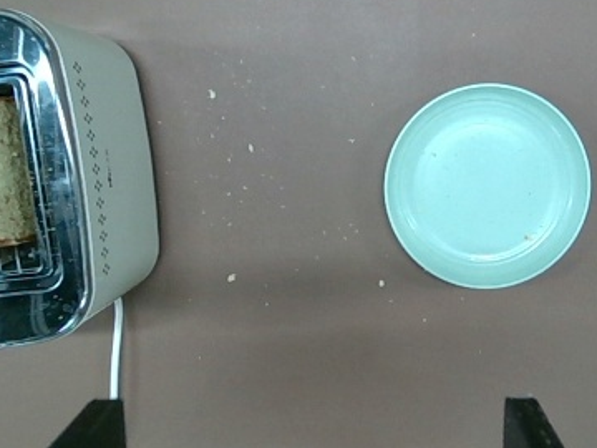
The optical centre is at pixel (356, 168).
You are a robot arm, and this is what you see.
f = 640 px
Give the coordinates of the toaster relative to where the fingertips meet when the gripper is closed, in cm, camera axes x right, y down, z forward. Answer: (-20.3, -12.9, 31.1)
